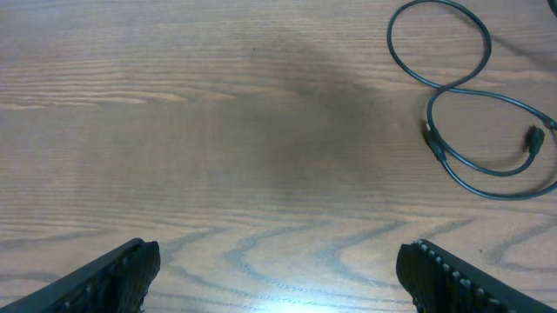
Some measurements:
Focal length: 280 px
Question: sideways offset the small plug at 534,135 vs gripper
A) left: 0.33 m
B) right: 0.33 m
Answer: B

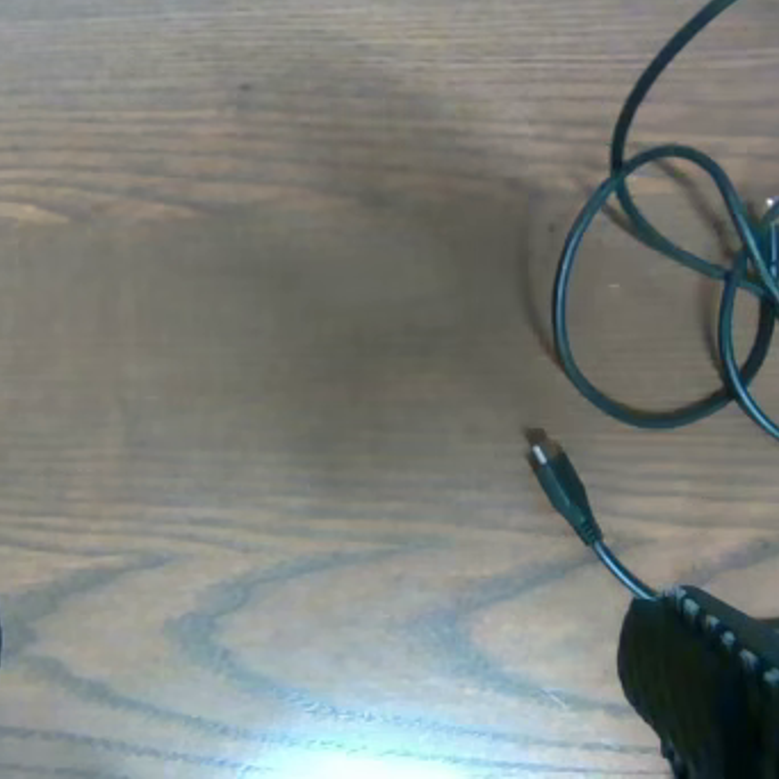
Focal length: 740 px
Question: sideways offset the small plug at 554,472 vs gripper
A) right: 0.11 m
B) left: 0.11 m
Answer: A

